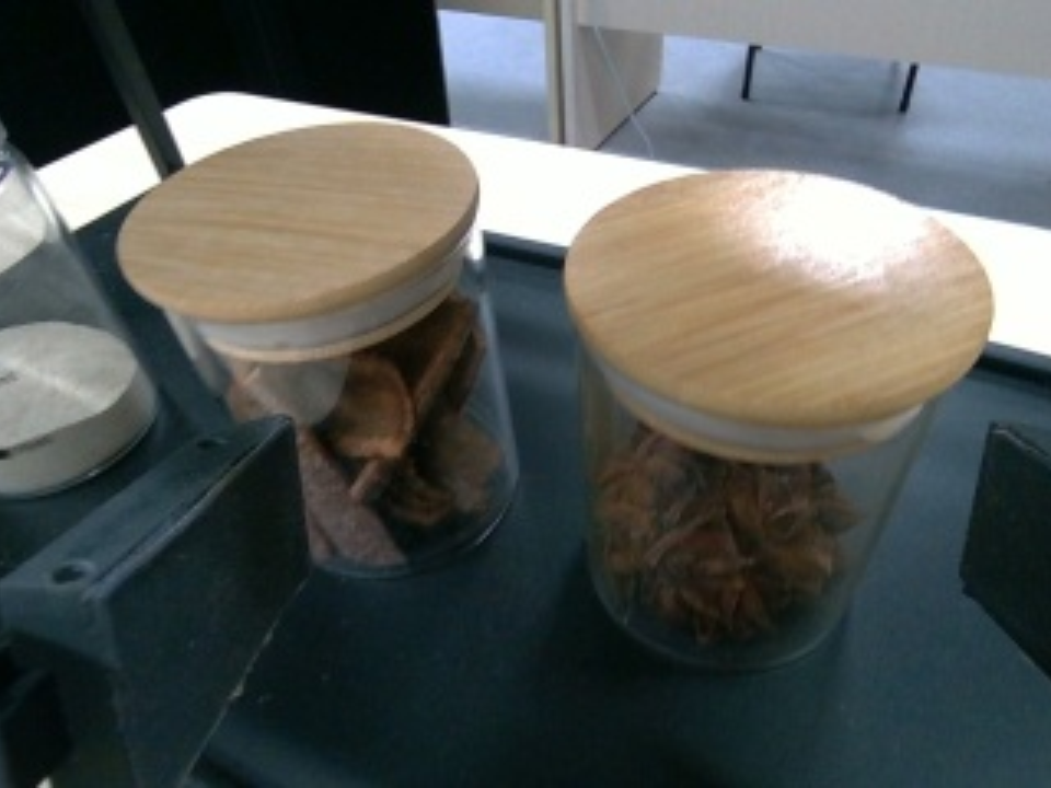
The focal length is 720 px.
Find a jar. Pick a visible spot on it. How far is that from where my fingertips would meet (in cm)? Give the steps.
Where the fingertips would meet: pixel (620, 436), depth ≈ 11.2 cm
Jar: pixel (780, 300), depth ≈ 11.1 cm
Forward = object depth − fingertip depth = 11.1 − 11.2 = -0.1 cm
Right of the fingertips ≈ 2.5 cm
Down from the fingertips ≈ -2.1 cm
Total distance = √(forward² + right² + down²) = √((-0.1)² + 2.5² + (-2.1)²) = 3.3 cm
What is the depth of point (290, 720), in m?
0.153
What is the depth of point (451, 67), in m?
2.247
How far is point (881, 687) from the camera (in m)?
0.152
